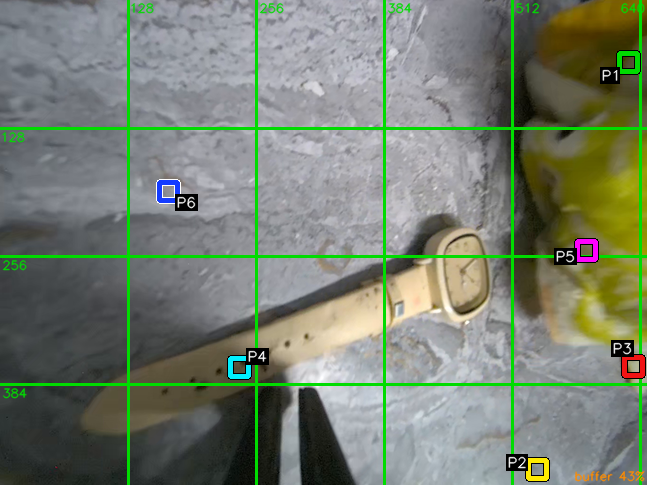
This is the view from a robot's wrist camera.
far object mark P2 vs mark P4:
mark P2
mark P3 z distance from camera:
23.8cm
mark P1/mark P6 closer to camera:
mark P6
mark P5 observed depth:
14.1cm
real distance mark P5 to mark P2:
11.8cm
